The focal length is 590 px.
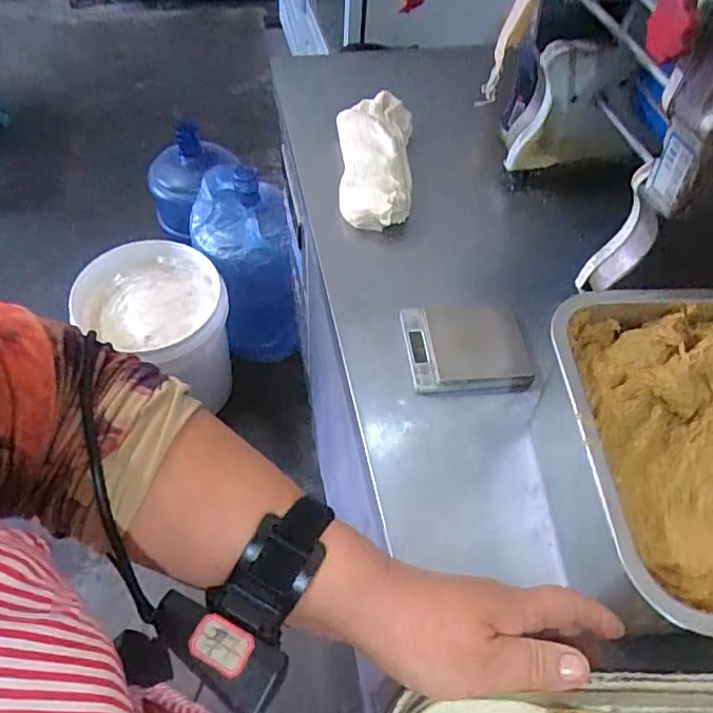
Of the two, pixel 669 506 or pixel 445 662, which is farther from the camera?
pixel 669 506

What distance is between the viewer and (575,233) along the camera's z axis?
2.846 feet

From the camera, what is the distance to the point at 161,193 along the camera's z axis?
145.0 centimetres

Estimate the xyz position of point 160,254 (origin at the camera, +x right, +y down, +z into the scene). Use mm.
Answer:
(-427, -222, 1285)

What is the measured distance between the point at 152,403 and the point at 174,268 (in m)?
1.063

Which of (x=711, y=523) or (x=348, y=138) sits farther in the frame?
(x=348, y=138)

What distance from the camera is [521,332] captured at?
69.5cm

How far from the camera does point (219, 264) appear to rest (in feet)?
4.296

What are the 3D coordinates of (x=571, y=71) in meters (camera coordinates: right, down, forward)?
(0.260, -0.345, 0.713)

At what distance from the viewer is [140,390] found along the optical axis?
30.9cm

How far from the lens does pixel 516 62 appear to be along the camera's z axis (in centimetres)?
85.5

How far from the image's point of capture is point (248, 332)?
1.508 metres

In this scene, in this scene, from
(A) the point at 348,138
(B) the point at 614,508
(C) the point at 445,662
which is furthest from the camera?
(A) the point at 348,138

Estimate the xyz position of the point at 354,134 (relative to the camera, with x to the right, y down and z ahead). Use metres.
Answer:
(-0.002, -0.300, 0.797)

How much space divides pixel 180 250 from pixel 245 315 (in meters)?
0.240

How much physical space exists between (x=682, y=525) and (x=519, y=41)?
72.3 cm

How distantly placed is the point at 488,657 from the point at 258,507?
0.131 metres

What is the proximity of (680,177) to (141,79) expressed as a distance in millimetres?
2020

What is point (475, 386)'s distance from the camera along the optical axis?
0.611m

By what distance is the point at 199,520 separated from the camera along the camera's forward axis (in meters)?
0.294

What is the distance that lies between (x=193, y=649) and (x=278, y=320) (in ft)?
3.947

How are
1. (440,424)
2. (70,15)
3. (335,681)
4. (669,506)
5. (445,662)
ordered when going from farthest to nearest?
(70,15) → (335,681) → (440,424) → (669,506) → (445,662)

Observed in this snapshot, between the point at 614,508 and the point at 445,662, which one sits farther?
the point at 614,508
